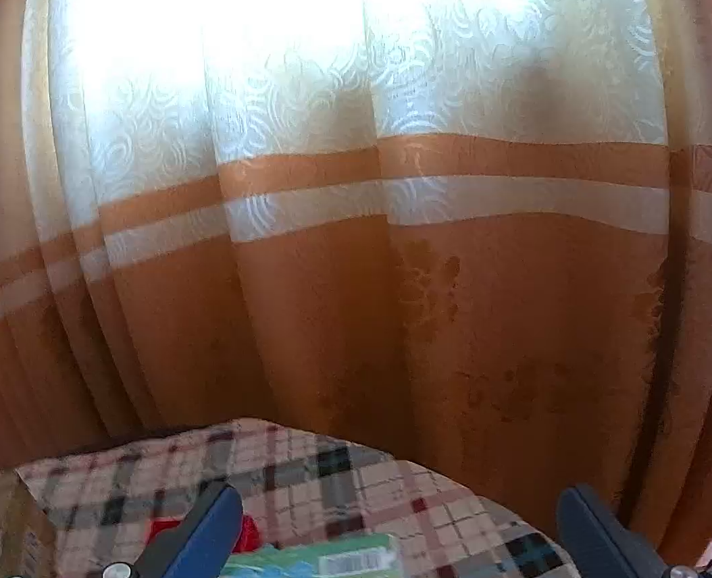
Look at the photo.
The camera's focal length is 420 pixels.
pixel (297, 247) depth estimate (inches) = 13
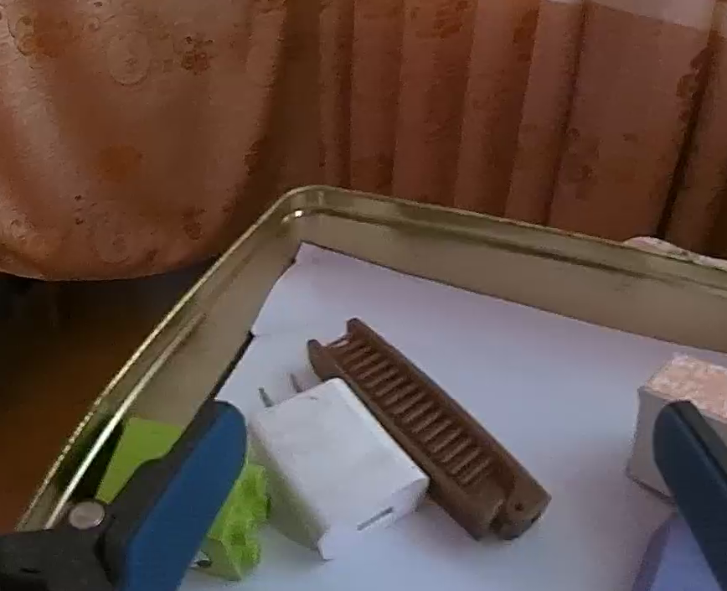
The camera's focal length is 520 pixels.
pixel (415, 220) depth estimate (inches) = 8
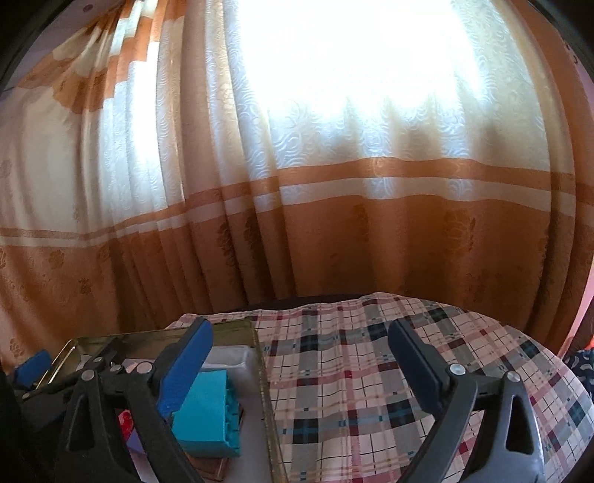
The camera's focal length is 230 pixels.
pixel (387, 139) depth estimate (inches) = 12
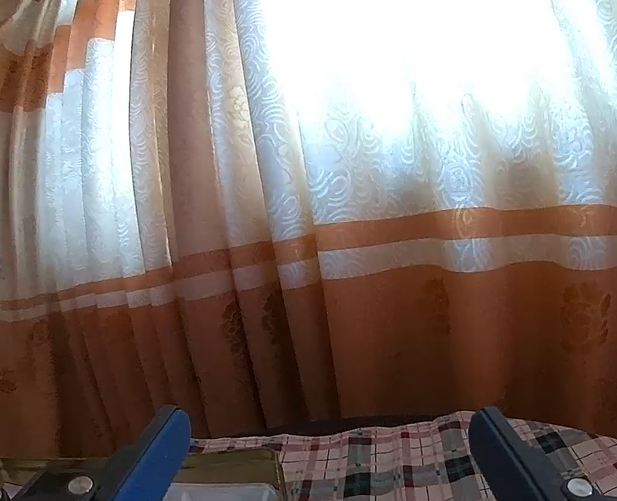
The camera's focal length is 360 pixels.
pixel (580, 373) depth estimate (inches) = 11
